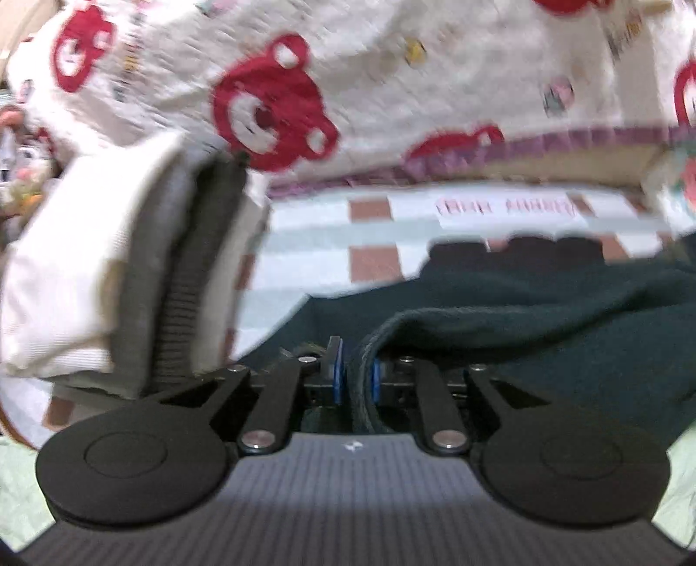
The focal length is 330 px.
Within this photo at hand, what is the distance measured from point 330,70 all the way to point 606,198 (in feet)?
1.944

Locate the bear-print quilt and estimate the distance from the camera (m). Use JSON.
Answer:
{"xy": [304, 88], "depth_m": 0.465}

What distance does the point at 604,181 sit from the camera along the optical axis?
0.545m

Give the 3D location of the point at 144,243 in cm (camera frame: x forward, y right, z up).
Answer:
(25.1, -18.7, 2.3)

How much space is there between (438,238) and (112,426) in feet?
1.480

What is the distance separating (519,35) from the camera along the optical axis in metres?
0.381

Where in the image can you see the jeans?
[544,318]

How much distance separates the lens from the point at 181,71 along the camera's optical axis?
433 mm

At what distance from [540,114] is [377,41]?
0.314m

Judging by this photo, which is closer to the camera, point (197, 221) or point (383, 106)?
point (197, 221)

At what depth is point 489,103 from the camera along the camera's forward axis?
47.1 centimetres

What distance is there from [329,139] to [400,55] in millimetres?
190

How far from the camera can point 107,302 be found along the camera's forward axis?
0.185 metres

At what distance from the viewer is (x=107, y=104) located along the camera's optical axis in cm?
45.1

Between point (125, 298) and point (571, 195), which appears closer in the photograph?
point (125, 298)

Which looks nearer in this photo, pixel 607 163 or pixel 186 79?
pixel 186 79

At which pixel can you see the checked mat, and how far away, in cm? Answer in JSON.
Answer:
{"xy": [313, 243], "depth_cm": 47.4}

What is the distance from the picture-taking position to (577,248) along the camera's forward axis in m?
0.418

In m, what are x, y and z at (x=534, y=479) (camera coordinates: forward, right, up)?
(0.043, 0.033, -0.038)

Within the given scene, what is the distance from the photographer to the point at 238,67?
1.437ft
